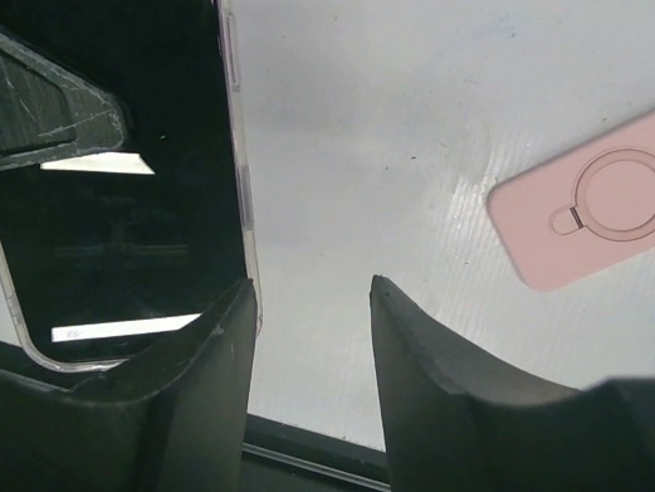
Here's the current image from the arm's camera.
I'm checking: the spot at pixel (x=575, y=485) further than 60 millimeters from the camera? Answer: no
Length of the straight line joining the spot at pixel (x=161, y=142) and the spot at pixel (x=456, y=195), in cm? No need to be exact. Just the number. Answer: 23
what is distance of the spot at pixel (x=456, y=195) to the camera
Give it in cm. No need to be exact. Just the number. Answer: 33
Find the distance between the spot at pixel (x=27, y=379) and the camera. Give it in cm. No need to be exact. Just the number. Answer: 40
